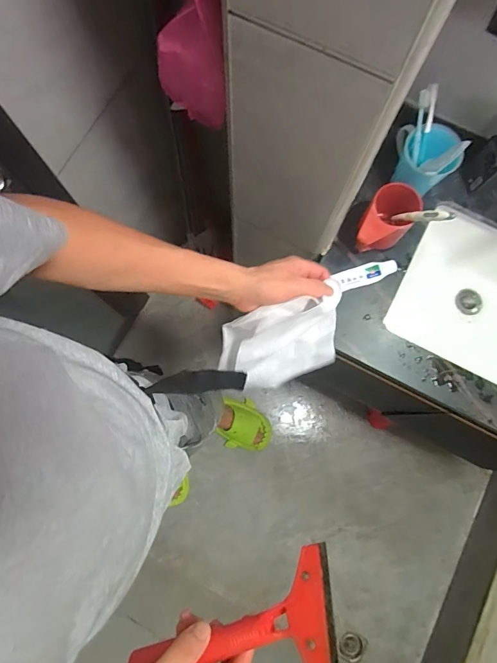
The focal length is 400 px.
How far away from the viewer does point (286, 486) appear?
4.635ft

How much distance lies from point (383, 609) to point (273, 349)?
1.289 meters

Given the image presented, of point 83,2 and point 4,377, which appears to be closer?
point 4,377

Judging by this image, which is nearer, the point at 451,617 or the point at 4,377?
the point at 4,377

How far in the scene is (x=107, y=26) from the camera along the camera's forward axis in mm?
722

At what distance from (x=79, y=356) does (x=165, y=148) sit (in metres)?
0.777

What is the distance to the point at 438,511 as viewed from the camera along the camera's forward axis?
4.503 ft

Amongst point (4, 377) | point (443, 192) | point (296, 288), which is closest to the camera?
point (4, 377)

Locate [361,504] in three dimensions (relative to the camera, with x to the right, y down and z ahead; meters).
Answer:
(0.393, 0.599, 1.396)

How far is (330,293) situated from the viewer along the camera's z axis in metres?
0.500

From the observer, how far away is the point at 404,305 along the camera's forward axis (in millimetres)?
950

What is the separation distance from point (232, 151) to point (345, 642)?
59.08 inches

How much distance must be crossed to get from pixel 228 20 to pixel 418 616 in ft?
5.479

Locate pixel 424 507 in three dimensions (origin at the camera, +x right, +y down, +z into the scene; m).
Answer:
(0.602, 0.602, 1.383)

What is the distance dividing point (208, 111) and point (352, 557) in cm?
141.1

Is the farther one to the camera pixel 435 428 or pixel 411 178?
pixel 435 428

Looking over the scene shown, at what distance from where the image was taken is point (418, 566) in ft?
4.466

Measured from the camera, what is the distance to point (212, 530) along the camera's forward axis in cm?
139.7

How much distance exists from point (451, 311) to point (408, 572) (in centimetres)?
97.1

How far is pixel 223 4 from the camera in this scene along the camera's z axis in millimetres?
376

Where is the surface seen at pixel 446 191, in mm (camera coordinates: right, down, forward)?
(373, -263, 758)

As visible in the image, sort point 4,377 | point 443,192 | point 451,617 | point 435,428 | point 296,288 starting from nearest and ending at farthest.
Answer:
point 4,377 → point 296,288 → point 443,192 → point 435,428 → point 451,617

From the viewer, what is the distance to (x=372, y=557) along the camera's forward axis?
1.376 m
